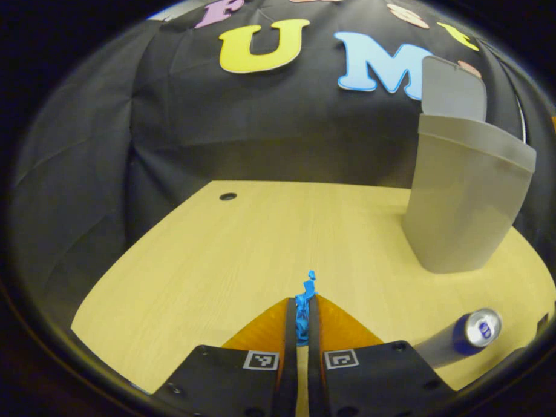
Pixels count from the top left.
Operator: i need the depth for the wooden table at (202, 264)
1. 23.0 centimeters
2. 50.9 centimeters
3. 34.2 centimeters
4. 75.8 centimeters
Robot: 3. 34.2 centimeters
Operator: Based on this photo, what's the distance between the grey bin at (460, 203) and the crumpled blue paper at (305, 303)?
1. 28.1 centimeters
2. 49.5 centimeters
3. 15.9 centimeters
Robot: 1. 28.1 centimeters
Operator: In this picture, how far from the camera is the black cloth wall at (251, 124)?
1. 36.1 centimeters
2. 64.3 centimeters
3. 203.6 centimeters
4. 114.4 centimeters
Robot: 2. 64.3 centimeters
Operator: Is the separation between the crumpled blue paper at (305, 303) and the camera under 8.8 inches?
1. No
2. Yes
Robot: 2. Yes
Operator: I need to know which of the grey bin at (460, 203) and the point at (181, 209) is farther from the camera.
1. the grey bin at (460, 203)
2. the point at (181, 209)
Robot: 2. the point at (181, 209)
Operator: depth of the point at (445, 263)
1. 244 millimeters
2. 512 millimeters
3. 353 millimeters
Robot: 1. 244 millimeters
